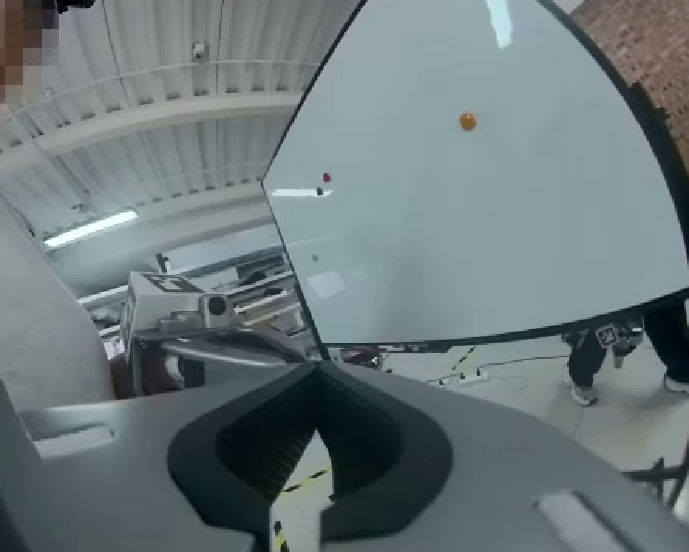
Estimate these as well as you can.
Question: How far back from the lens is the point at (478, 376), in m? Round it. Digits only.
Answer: 1.76

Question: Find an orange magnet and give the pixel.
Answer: (465, 121)

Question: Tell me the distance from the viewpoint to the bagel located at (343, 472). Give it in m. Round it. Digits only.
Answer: Bagel not visible.

